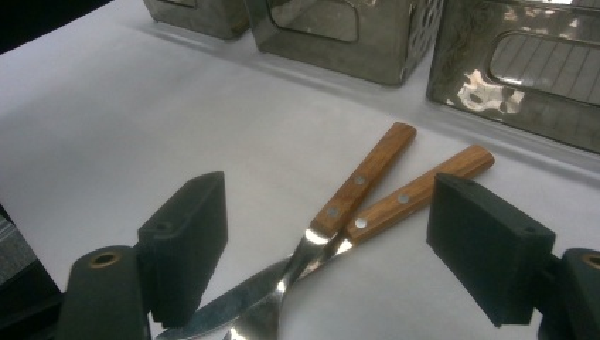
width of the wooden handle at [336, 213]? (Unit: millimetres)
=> 13 millimetres.
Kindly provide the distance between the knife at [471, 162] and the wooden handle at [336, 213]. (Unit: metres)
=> 0.086 metres.
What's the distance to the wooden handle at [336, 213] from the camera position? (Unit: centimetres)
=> 15.7 centimetres.
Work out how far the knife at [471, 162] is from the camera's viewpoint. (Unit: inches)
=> 6.9 inches.
